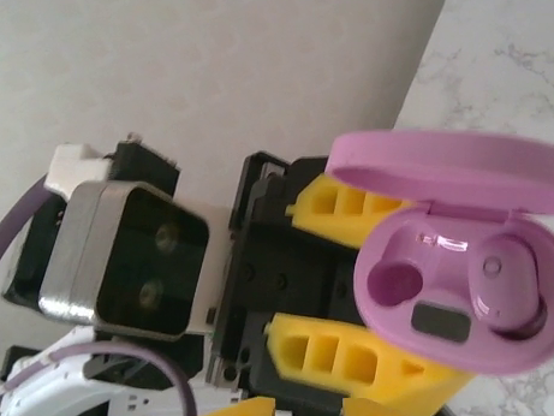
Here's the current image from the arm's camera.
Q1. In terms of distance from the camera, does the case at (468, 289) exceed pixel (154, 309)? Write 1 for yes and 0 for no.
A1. 0

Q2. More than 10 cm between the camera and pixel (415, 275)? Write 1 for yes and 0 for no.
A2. 1

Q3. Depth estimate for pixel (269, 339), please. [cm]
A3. The depth is 15.3 cm.

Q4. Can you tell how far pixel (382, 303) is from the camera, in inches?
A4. The camera is 5.1 in from pixel (382, 303).

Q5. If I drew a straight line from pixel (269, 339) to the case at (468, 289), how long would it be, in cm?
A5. 6.8 cm or so.

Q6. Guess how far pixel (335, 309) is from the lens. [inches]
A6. I'd say 7.0 in.

